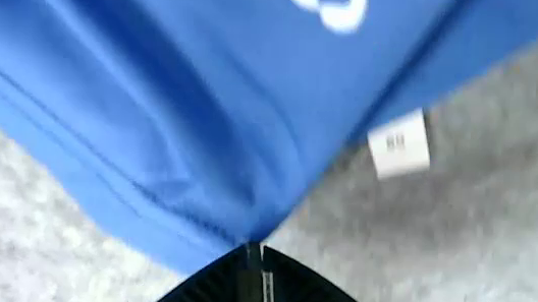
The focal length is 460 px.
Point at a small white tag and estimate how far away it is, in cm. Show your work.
Pixel: (398, 141)
Edges: (370, 150), (427, 138)
Span in the image = sqrt((427 - 370)^2 + (150 - 138)^2) = 58 px
Actual span ≈ 1.7 cm
Depth = focal length * actual span / span in the image = 460 * 1.7 / 58 = 13.5 cm
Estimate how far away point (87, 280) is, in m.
0.164
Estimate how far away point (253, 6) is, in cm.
10.7
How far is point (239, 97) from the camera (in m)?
0.122
